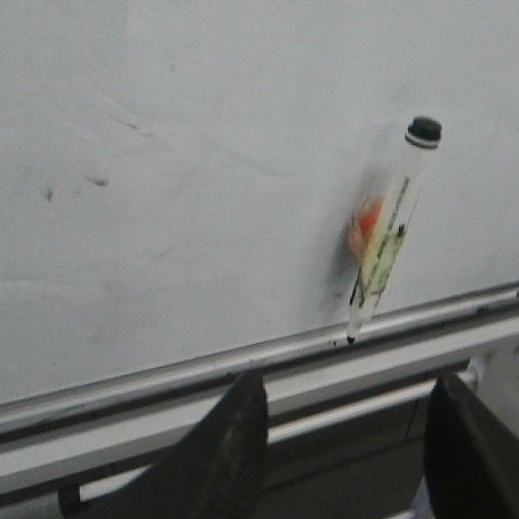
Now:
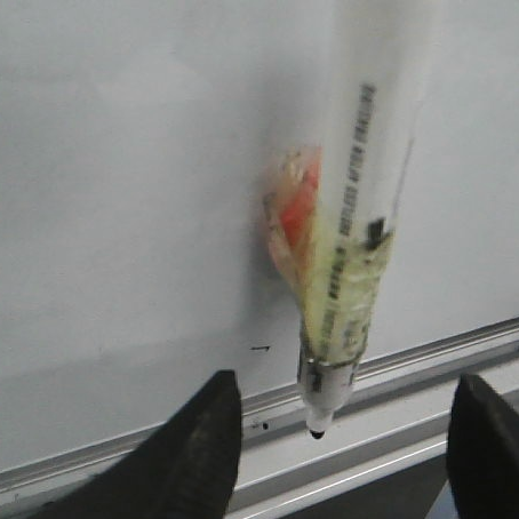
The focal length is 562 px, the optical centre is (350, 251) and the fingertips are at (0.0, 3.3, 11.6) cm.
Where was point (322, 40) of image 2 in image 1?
[394, 156]
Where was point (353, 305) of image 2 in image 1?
[385, 262]
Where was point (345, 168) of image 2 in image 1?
[394, 204]
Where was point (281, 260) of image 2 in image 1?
[356, 242]
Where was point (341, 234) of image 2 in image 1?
[388, 229]
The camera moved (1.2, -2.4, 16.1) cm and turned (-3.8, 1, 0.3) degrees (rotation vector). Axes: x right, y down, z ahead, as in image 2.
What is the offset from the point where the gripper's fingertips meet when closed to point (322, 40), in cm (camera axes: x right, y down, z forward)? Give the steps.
Same point in image 1: (394, 156)
Lens distortion: small
Corrected for the turn = (394, 156) rotated by (3.8, -1, -0.3) degrees = (384, 117)
Disparity in y = 117 - 40 = 77 px
Pixels from centre = 117 - 251 = -134 px
Depth = (focal length × move down - pixels from centre × move ahead) / disparity = (562 × (-2.4) - (-134) × 16.1) / 77 = (-1348.8 - (-2157.4)) / 77 = 808.6 / 77 = 10.5 cm
Right of the camera = (x - centre x) × depth / focal length = (322 - 350) × 10.5 / 562 = -0.5 cm
Down from the camera = (y - centre y) × depth / focal length = (40 - 251) × 10.5 / 562 = -3.9 cm
From the fingertips = (right, down, depth) - fingertips = (-0.5, -3.9, 10.5) - (0.0, 3.3, 11.6) = (-0.5, -7.2, -1.1) cm
Between the fingers? no
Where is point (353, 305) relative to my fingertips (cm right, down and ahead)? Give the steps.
Same point in image 1: (385, 262)
Lens distortion: small
Corrected for the turn = (385, 262) rotated by (3.8, -1, -0.3) degrees = (375, 225)
Disparity in y = 225 - 305 = -80 px
Pixels from centre = 225 - 251 = -26 px
Depth = (focal length × move down - pixels from centre × move ahead) / disparity = (562 × (-2.4) - (-26) × 16.1) / (-80) = (-1348.8 - (-418.6)) / (-80) = -930.2 / (-80) = 11.6 cm
Right of the camera = (x - centre x) × depth / focal length = (353 - 350) × 11.6 / 562 = 0.1 cm
Down from the camera = (y - centre y) × depth / focal length = (305 - 251) × 11.6 / 562 = 1.1 cm
From the fingertips = (right, down, depth) - fingertips = (0.1, 1.1, 11.6) - (0.0, 3.3, 11.6) = (0.1, -2.2, 0.0) cm
Between the fingers? no
